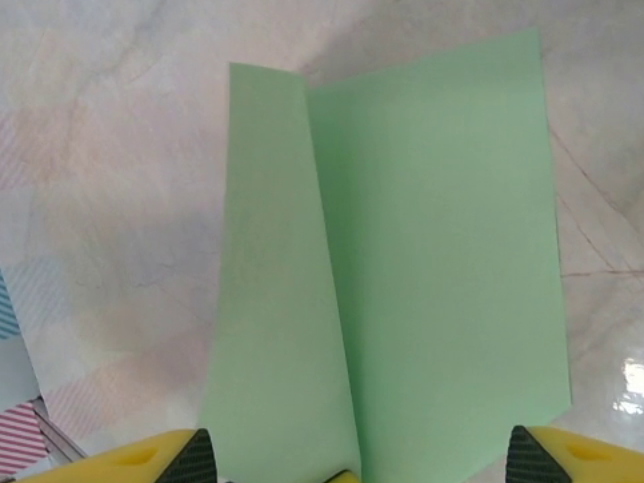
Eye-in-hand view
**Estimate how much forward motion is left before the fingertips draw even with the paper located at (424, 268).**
82 mm

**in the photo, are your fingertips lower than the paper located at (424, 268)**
yes

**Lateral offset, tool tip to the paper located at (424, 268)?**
right by 22 mm

